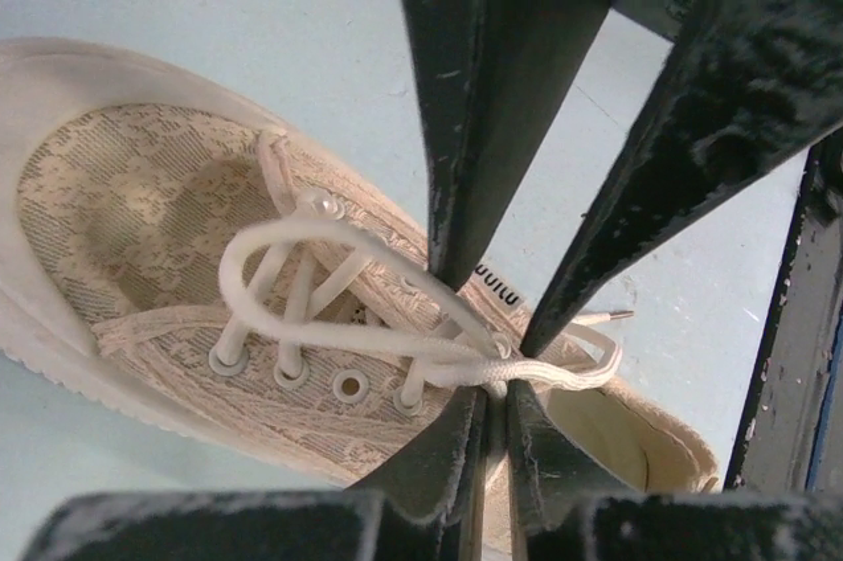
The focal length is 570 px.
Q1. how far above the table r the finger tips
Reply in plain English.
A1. The fingertips are 8.1 cm off the table.

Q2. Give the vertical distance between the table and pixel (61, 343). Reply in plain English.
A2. Relative to the table, the height of pixel (61, 343) is 4.2 cm.

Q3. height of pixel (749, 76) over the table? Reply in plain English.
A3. Pixel (749, 76) is 17.4 cm above the table.

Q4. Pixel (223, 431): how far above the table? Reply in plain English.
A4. Relative to the table, the height of pixel (223, 431) is 4.3 cm.

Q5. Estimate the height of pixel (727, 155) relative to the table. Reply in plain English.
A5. Pixel (727, 155) is 16.4 cm above the table.

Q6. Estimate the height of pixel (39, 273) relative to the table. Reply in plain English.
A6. Pixel (39, 273) is 4.8 cm above the table.

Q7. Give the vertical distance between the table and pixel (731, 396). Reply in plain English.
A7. Measured up from the table, pixel (731, 396) is at 0.0 cm.

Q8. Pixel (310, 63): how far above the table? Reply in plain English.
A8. Pixel (310, 63) is 0.0 cm above the table.

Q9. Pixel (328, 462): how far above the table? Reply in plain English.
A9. Pixel (328, 462) is 5.2 cm above the table.

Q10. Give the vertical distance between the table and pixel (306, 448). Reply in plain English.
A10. Measured up from the table, pixel (306, 448) is at 5.1 cm.

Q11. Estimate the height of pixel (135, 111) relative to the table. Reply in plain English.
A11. Measured up from the table, pixel (135, 111) is at 5.0 cm.

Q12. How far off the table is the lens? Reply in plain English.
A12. The lens's height over the table is 21.2 cm.

